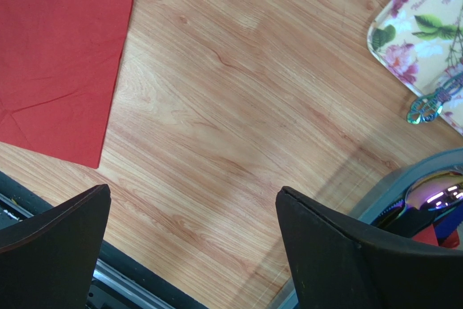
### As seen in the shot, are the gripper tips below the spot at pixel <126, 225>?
no

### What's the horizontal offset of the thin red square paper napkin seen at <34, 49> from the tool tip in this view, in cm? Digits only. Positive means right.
-17.4

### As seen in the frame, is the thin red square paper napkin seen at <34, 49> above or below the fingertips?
above

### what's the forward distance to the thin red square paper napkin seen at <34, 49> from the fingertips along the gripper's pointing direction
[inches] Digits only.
8.3

